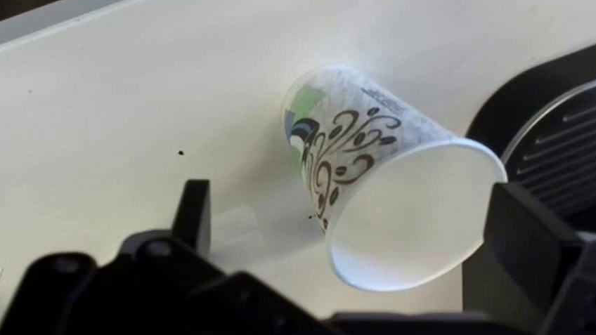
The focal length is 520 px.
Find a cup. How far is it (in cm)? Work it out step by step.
Location: (401, 178)
Opposite edges: (330, 259), (417, 110)
Apparent span = sqrt((417 - 330)^2 + (259 - 110)^2) = 173 px
Actual span ≈ 8.0 cm
Depth = focal length * actual span / apparent span = 520 * 8.0 / 173 = 24.0 cm
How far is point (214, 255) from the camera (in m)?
0.368
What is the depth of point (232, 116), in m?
0.310
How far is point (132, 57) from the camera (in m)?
0.276
